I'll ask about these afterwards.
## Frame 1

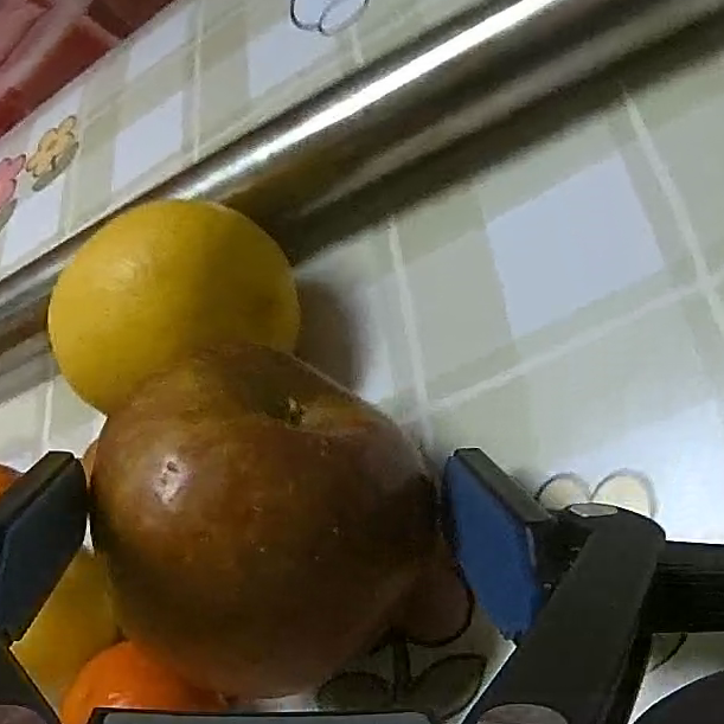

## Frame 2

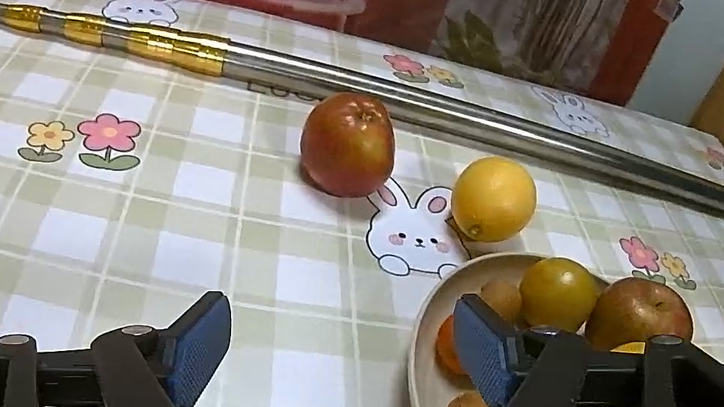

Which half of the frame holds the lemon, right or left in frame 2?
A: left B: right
B
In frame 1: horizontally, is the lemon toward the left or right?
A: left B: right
A
